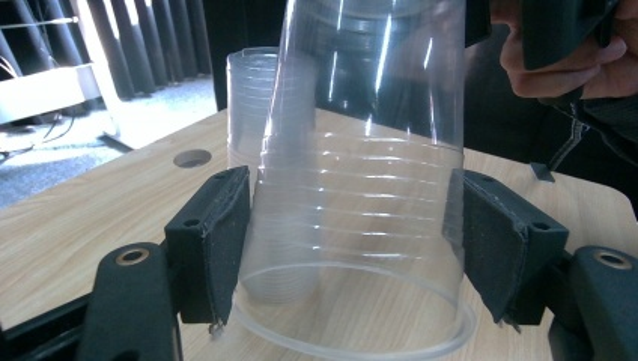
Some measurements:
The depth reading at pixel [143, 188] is 39 centimeters.
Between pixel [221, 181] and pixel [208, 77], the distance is 270 centimeters.
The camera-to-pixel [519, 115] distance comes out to 108 centimeters.
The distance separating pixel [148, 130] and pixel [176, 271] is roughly 196 centimeters.
